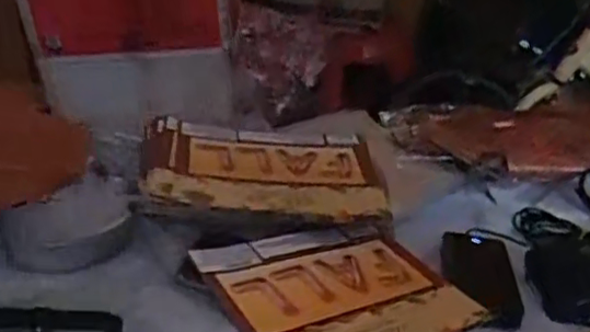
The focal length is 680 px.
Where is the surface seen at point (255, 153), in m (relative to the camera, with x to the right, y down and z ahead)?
(-0.040, -0.012, 0.684)

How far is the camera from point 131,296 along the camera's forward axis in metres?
0.515

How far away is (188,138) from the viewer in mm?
690

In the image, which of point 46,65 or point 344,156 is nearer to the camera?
point 344,156

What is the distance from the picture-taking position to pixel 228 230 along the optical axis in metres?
0.590

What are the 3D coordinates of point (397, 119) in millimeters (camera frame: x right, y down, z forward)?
(169, -76, 1140)

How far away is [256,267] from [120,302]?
112mm

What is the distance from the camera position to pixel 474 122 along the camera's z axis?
1.054 metres

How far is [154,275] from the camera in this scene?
538 mm

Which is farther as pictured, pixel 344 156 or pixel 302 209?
pixel 344 156

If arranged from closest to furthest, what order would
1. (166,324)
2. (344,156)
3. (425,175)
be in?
(166,324) → (344,156) → (425,175)

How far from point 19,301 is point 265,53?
1.090m

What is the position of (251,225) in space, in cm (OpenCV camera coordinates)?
(-3.8, 5.2, 59.7)

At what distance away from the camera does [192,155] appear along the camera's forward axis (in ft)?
2.183

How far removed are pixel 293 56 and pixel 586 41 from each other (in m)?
0.615

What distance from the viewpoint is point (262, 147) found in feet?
2.305

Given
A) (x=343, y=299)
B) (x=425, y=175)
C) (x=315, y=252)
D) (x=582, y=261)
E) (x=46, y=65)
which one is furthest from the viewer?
(x=46, y=65)

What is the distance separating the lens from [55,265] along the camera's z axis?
0.523 meters

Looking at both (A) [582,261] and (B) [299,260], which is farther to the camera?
(A) [582,261]

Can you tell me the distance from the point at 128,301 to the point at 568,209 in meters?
0.753

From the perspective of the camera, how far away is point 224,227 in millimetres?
589

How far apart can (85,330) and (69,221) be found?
116mm

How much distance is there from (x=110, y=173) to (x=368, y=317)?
0.274 m
